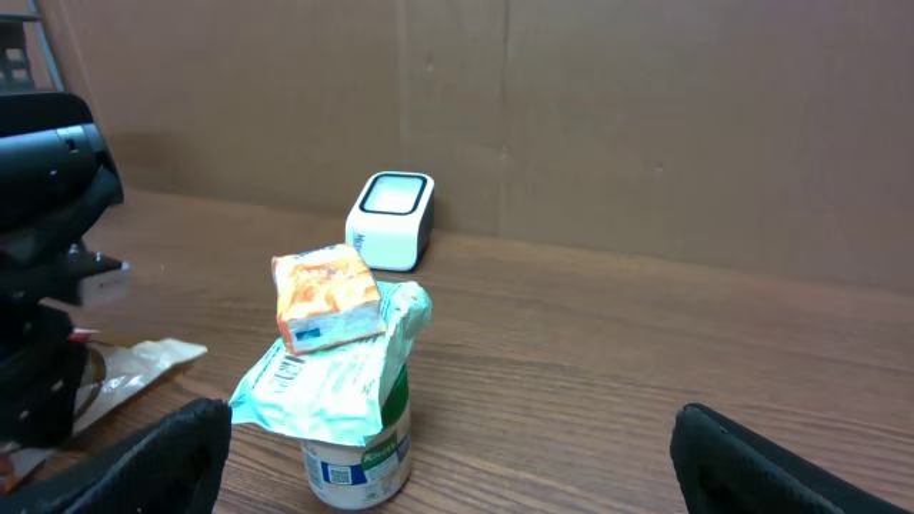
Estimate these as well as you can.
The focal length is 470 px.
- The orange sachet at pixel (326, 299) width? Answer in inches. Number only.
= 2.1
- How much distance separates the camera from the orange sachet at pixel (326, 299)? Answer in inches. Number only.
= 9.6
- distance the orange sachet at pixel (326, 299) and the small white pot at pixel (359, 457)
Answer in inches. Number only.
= 3.5
